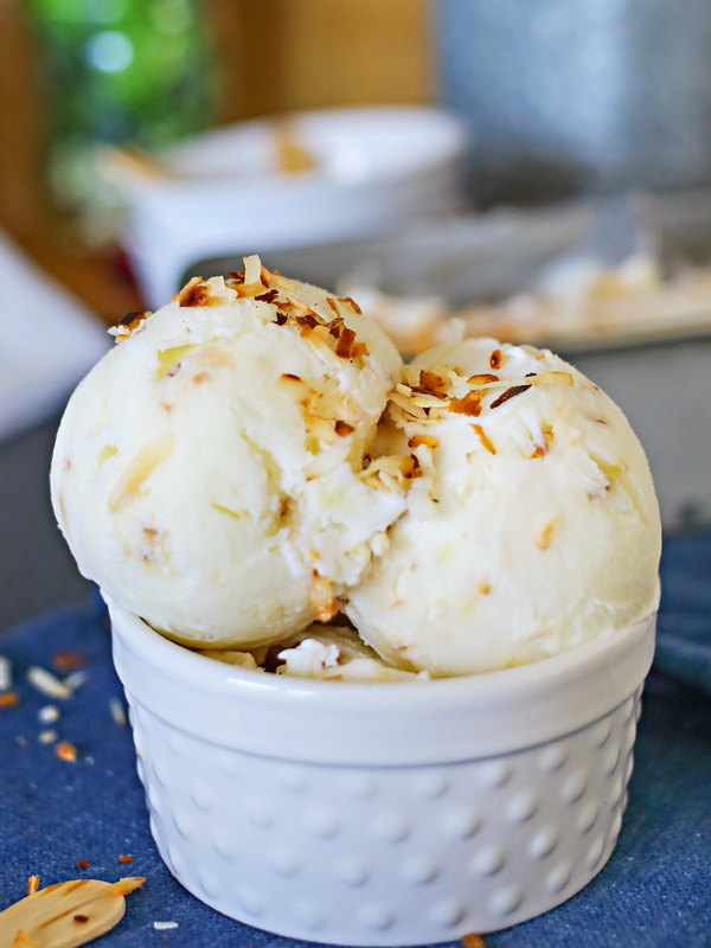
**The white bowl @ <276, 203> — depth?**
Close to 23.5 in.

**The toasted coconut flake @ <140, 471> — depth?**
Close to 9.5 in.

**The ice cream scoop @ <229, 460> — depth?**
Close to 9.5 in.

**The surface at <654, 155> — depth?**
Close to 25.2 in.

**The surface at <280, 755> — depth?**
Close to 9.5 in.

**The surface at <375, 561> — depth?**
Close to 9.7 in.

